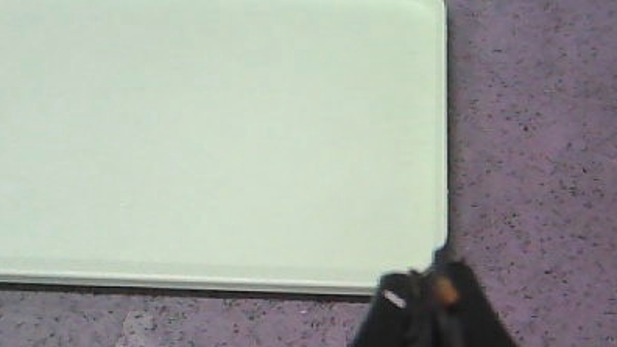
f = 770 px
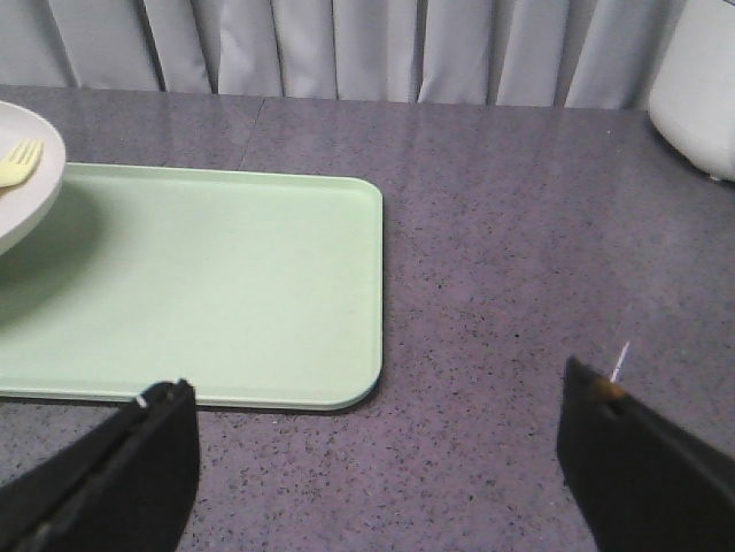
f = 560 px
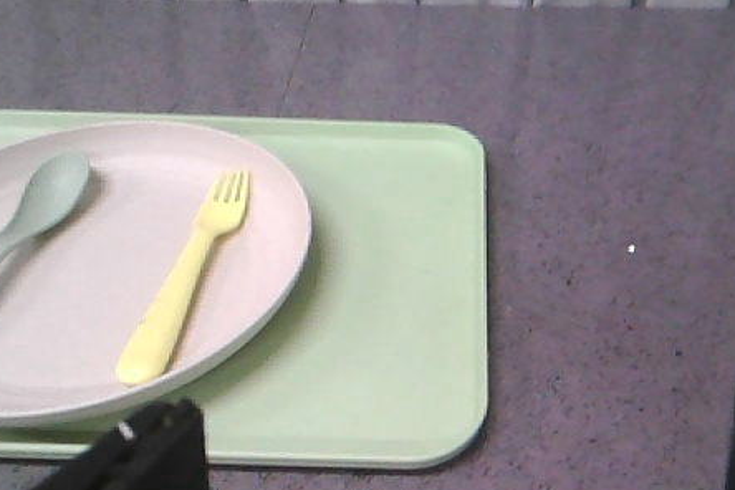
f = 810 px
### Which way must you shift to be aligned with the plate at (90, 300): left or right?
Left.

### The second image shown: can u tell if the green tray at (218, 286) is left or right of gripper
Left.

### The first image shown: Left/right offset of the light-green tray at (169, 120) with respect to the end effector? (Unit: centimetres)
13.9 centimetres to the left.

